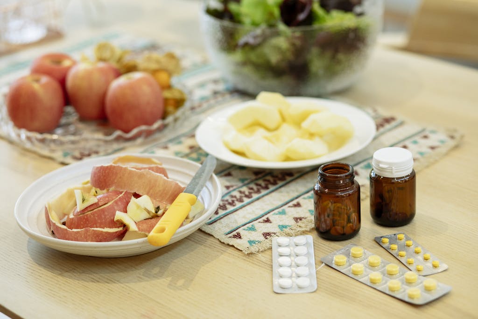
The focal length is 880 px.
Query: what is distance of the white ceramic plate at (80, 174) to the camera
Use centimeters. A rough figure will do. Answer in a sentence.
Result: In this image, the depth of the white ceramic plate at (80, 174) is roughly 98 centimeters.
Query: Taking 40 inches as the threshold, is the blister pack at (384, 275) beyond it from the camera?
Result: No
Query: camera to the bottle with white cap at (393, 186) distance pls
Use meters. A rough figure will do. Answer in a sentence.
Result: The z-distance from the camera to the bottle with white cap at (393, 186) is 0.86 meters.
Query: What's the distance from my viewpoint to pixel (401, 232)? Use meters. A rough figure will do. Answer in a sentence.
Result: Pixel (401, 232) is at a depth of 0.88 meters.
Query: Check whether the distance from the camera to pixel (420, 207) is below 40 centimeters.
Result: No
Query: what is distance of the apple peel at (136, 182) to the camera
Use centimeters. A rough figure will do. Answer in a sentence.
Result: Measured from the camera, the apple peel at (136, 182) is 87 centimeters away.
